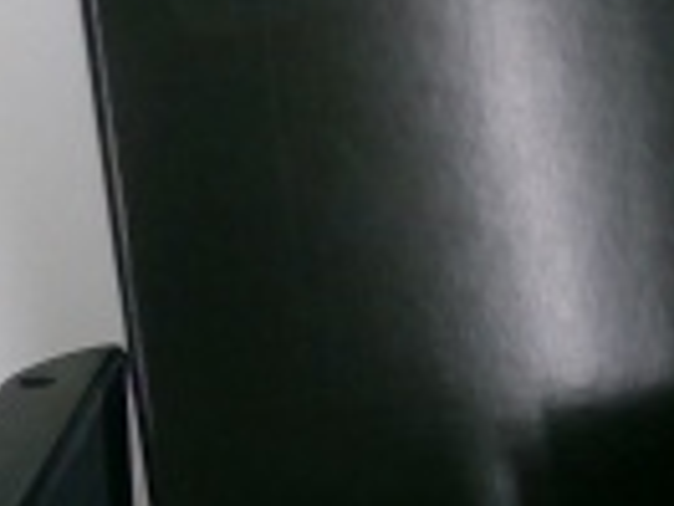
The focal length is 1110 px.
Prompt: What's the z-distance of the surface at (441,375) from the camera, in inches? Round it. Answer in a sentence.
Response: The surface at (441,375) has a depth from the camera of 3 in.

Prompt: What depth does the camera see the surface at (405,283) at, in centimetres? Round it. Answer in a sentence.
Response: The surface at (405,283) sits 8 cm from the camera.

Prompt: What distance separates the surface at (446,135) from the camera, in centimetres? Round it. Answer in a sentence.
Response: The surface at (446,135) has a depth from the camera of 8 cm.

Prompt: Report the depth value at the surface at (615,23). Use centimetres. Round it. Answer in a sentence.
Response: The z-distance from the camera to the surface at (615,23) is 9 cm.

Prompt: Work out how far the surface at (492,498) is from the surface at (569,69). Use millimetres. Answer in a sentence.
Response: The distance of the surface at (492,498) from the surface at (569,69) is about 33 mm.

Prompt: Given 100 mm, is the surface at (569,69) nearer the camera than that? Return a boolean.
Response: True

